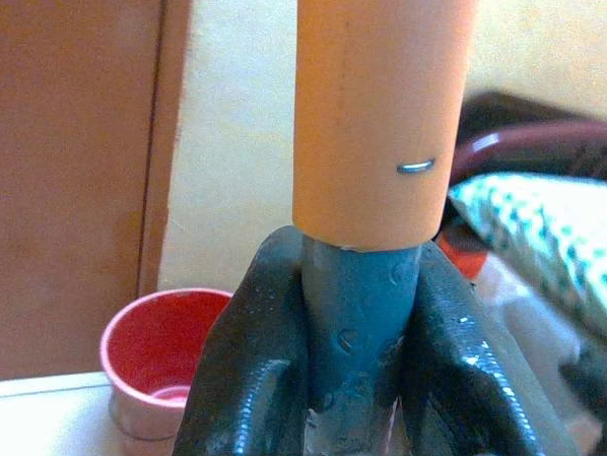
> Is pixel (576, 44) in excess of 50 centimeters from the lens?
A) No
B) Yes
B
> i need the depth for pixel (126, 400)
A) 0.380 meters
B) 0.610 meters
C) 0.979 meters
B
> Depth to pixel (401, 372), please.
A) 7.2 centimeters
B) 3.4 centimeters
A
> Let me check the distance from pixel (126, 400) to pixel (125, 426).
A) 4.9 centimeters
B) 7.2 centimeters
B
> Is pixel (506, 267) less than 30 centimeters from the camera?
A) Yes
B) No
B
